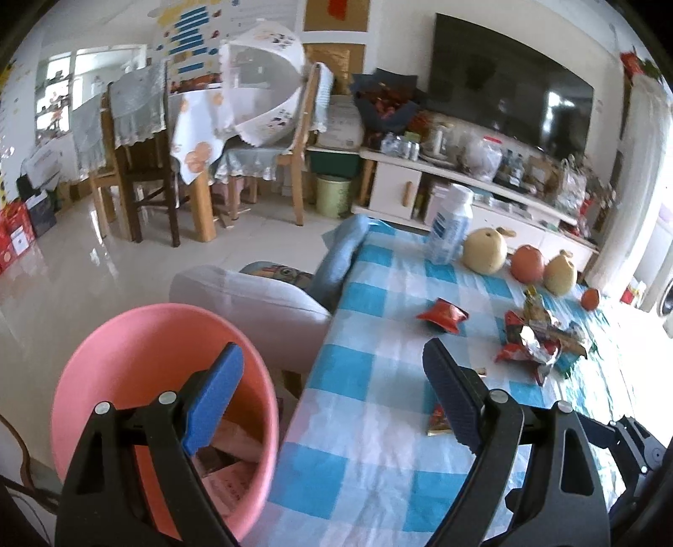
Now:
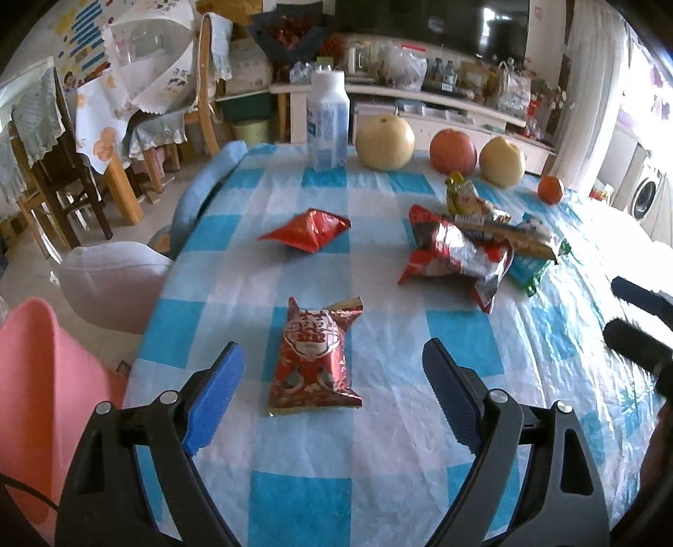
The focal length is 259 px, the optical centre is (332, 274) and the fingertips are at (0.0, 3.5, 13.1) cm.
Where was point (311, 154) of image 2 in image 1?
[433, 249]
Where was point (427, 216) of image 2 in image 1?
[517, 320]
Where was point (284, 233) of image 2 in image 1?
[435, 317]
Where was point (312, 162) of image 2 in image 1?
[431, 256]
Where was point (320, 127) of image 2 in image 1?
[448, 232]
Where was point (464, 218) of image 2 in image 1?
[534, 322]
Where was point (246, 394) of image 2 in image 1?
[411, 421]
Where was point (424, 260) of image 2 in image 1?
[513, 349]
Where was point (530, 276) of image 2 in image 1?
[568, 366]
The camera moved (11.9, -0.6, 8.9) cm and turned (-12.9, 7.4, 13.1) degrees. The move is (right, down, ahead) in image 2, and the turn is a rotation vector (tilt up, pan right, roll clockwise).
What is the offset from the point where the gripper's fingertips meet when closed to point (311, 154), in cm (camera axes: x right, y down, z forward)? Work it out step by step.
In image 1: (433, 249)
Lens distortion: too large to triangulate
Depth ≈ 31.3 cm
Right of the camera ≈ -2.7 cm
Down from the camera ≈ -15.9 cm
Offset = (right, down, depth) − fingertips = (-2.7, -15.9, 31.3) − (0.0, 3.5, 13.1) = (-2.7, -19.4, 18.2) cm
Would closing now pinch that exact spot? no
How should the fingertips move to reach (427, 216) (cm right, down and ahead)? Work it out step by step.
In image 1: (517, 320)
Lens distortion: too large to triangulate
Depth ≈ 20.2 cm
Right of the camera ≈ 7.9 cm
Down from the camera ≈ -4.9 cm
Offset = (right, down, depth) − fingertips = (7.9, -4.9, 20.2) − (0.0, 3.5, 13.1) = (7.9, -8.4, 7.1) cm
Would closing now pinch that exact spot? no
